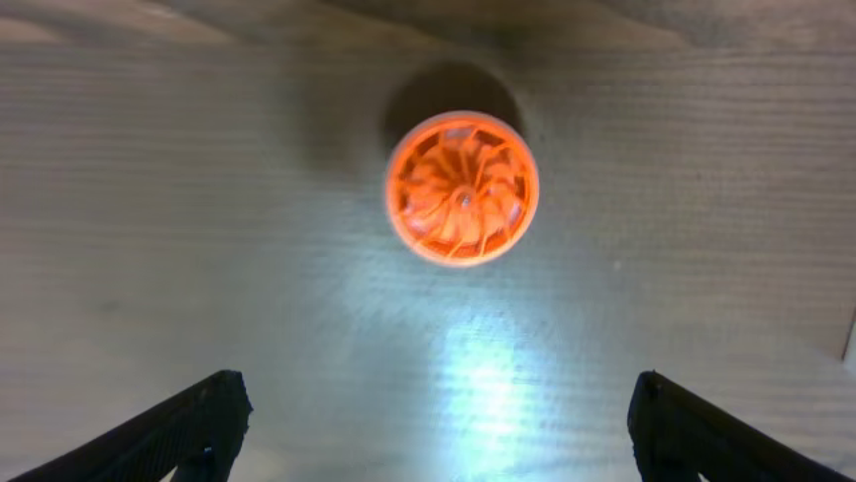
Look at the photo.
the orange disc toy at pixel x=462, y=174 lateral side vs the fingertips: right
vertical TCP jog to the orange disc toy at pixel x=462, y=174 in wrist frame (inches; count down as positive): -1.2
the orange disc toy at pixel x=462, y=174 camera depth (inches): 5.5
